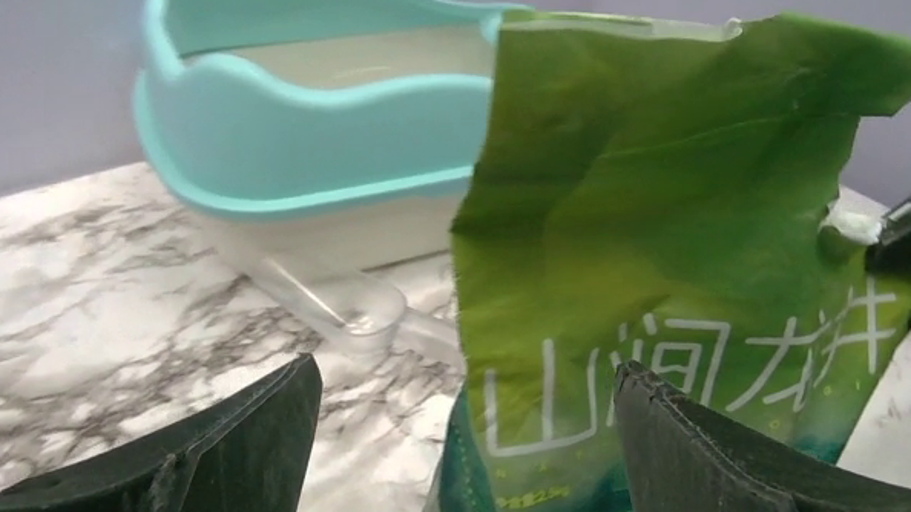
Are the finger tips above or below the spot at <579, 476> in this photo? above
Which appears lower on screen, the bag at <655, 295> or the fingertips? the fingertips
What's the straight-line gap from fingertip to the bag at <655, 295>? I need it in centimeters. 6.7 centimetres
